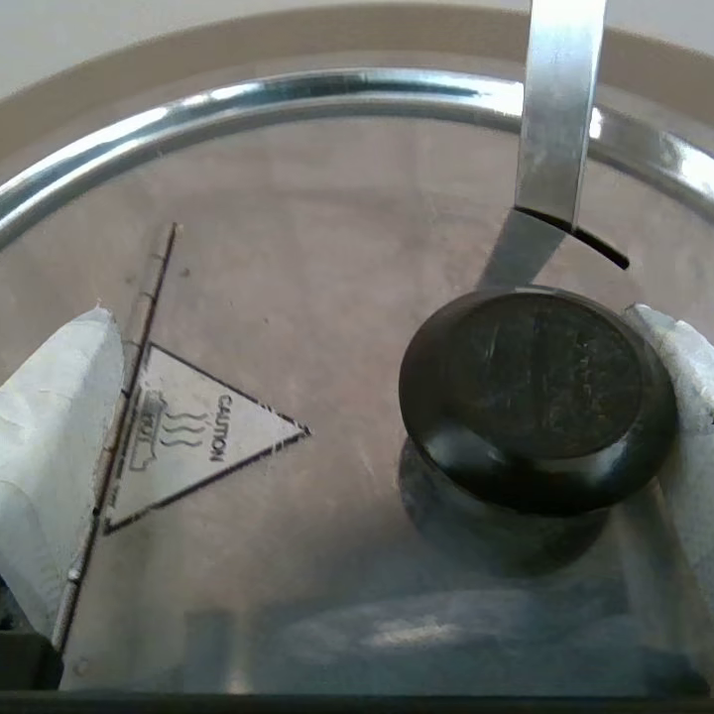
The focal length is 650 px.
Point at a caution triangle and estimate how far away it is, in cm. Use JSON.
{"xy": [191, 436], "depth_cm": 13.3}
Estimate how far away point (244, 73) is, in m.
0.20
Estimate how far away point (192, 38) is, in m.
0.21
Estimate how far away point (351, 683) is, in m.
0.11
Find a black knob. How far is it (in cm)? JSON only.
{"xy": [535, 393], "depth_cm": 10.4}
